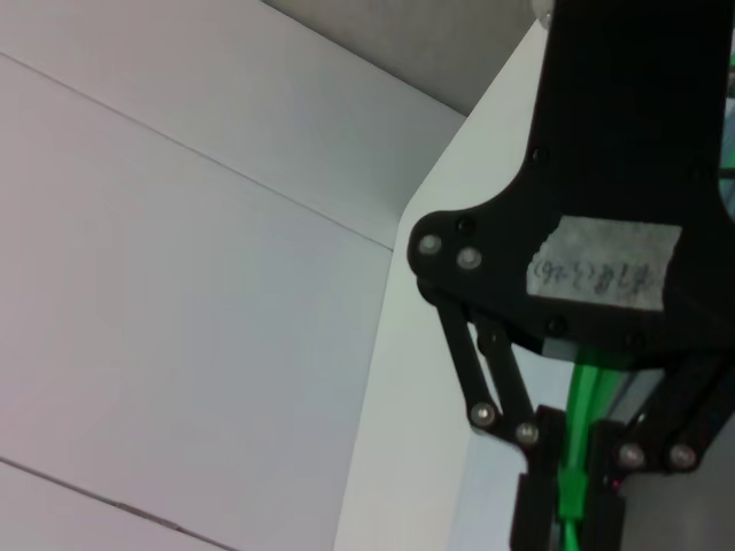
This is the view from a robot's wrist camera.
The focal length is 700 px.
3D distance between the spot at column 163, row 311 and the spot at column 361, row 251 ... 0.238 meters
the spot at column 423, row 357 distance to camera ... 0.538 meters
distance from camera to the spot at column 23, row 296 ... 0.544 meters
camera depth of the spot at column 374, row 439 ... 0.560 meters
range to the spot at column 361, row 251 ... 0.752 meters
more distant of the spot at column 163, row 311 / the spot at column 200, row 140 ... The spot at column 200, row 140
